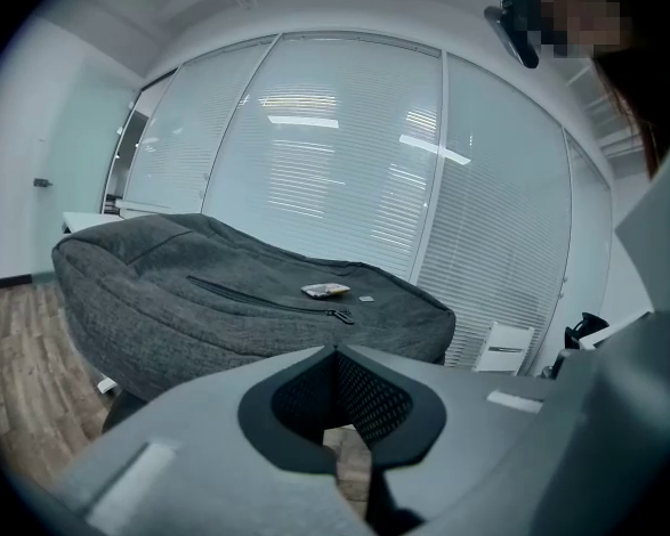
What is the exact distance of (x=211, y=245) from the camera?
185mm

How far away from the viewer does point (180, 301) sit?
0.100 meters

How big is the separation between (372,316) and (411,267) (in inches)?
23.60

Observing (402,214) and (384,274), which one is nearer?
(384,274)

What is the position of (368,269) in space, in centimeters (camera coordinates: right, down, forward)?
(7.4, 0.4, 37.9)

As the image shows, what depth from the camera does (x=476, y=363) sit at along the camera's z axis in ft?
2.068

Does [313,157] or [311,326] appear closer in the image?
[311,326]

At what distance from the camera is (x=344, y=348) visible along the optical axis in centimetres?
9.9

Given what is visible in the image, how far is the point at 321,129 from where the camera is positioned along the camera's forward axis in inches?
26.91

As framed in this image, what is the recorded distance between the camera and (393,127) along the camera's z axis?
65.1 centimetres

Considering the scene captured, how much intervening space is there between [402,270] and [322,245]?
373mm

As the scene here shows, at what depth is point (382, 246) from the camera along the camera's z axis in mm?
730

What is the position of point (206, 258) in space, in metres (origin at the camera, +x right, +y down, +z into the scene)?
(-0.141, -0.010, 0.163)

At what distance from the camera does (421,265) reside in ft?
2.295

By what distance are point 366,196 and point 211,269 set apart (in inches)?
27.17

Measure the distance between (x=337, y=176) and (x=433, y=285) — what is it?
2.151ft

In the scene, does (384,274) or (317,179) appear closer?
(384,274)
